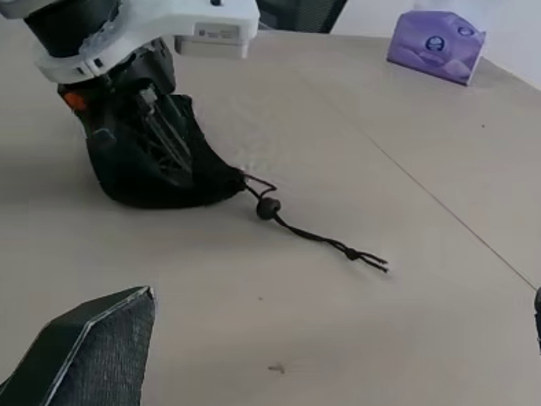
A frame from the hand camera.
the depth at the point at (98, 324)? 7.7 cm
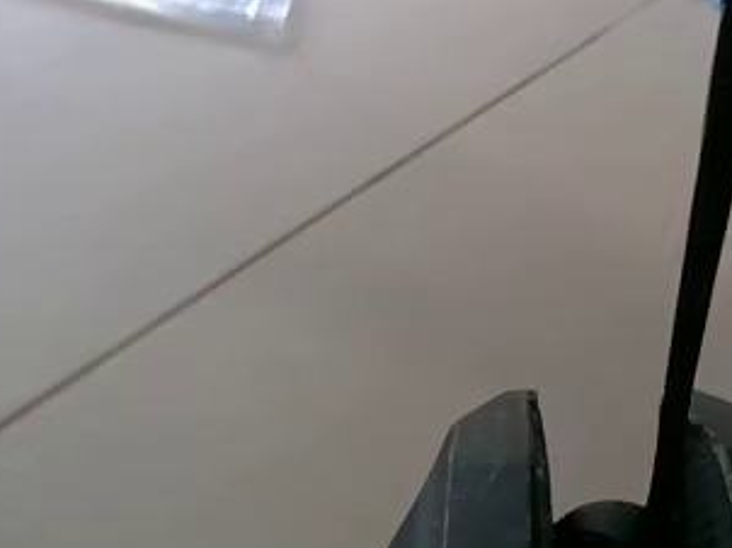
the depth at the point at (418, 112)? 40.1 cm
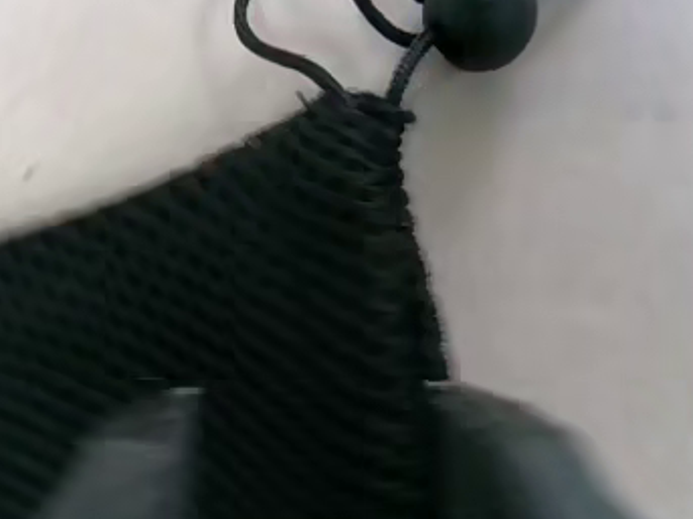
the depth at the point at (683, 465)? 9.9 cm
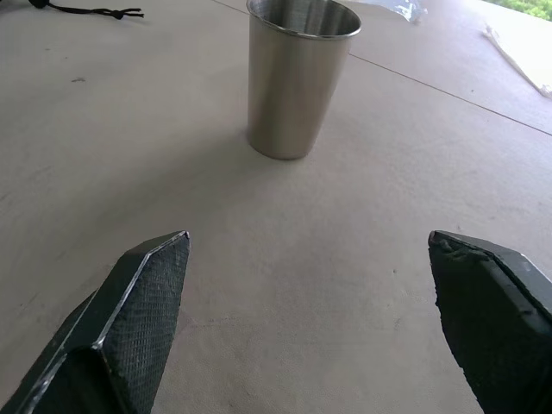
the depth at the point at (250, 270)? 15.7 cm
